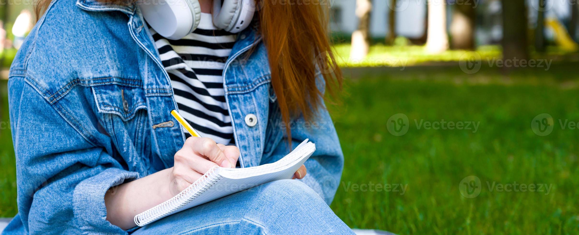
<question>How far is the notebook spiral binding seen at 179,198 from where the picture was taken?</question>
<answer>The notebook spiral binding seen at 179,198 appears at a camera distance of 95.5cm.</answer>
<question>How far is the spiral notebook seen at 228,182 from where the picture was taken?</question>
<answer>The spiral notebook seen at 228,182 appears at a camera distance of 93.9cm.</answer>
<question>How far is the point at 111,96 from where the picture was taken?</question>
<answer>The point at 111,96 appears at a camera distance of 106.7cm.</answer>
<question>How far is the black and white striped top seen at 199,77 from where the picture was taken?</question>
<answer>The black and white striped top seen at 199,77 appears at a camera distance of 116.1cm.</answer>
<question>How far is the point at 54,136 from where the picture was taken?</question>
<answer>The point at 54,136 appears at a camera distance of 100.4cm.</answer>
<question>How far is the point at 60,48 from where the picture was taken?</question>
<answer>The point at 60,48 appears at a camera distance of 103.2cm.</answer>
